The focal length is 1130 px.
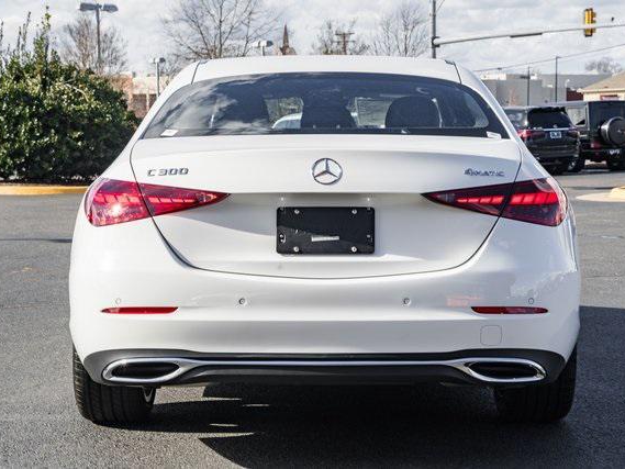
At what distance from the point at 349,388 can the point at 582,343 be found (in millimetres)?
1892

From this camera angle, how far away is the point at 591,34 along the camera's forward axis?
35211 millimetres

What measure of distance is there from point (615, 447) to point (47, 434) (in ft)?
8.03

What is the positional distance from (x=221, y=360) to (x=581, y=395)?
2287 millimetres

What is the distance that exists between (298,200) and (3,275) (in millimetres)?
6922

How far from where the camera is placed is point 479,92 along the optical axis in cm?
514

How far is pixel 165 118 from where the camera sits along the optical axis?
4873 millimetres

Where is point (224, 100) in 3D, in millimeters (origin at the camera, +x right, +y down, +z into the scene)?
(-384, -585, 4953)

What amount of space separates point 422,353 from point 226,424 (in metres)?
1.37

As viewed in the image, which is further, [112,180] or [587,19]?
[587,19]

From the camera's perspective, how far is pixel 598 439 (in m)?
4.89

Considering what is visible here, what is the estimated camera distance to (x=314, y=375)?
13.7ft

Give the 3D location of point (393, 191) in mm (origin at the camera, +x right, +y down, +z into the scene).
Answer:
(296, -156, 4123)

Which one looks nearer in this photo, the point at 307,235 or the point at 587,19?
the point at 307,235

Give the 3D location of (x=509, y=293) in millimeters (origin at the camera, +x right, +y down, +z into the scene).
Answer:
(722, 218, 4158)

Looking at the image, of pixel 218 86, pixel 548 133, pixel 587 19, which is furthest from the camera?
pixel 587 19

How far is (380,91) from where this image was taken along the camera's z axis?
205 inches

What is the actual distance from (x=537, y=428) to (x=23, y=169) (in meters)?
19.8

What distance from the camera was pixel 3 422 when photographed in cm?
519

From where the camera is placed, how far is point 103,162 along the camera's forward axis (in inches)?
951

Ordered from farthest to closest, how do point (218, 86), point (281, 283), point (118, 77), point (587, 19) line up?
point (118, 77), point (587, 19), point (218, 86), point (281, 283)

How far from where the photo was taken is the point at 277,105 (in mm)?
5150

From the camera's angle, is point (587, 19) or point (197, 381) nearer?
point (197, 381)
